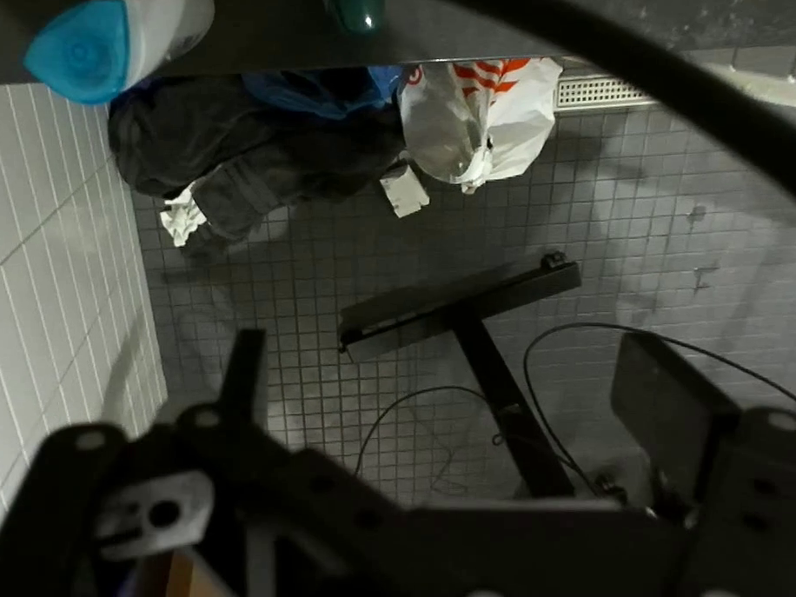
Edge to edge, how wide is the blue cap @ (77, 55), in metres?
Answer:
0.043
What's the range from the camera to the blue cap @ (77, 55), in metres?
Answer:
0.265
